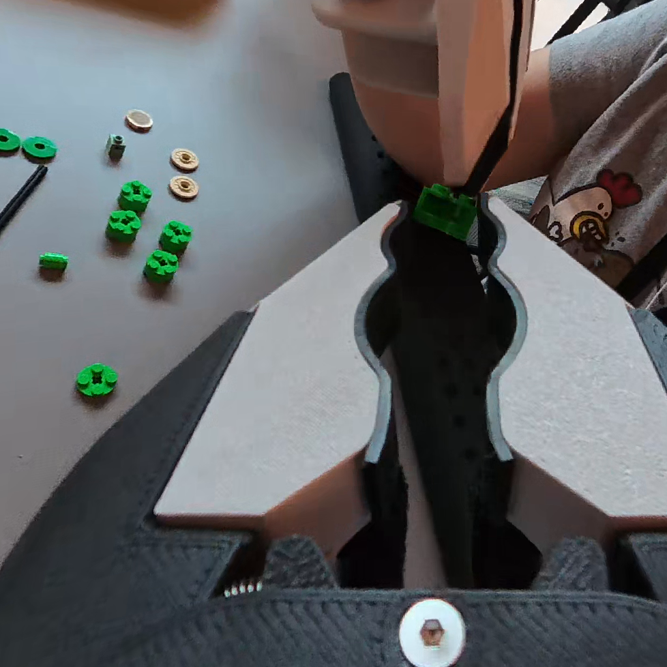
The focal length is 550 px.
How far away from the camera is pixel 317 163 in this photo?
1.466 feet

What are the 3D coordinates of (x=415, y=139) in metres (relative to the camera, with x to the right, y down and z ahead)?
(0.066, -0.151, 0.399)

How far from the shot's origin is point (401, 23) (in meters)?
0.138

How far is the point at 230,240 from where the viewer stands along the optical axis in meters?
0.373

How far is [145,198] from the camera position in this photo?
1.147ft

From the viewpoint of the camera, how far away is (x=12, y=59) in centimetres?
36.4

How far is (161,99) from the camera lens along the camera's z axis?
0.403 m

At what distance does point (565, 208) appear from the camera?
1.287 feet

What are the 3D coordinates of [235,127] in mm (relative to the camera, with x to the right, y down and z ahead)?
(-69, -161, 423)

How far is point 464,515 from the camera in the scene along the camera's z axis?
1.085 feet

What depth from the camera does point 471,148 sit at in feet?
0.433

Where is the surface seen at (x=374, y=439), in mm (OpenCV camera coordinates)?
(7, 13, 76)

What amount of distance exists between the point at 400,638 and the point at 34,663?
0.115 ft
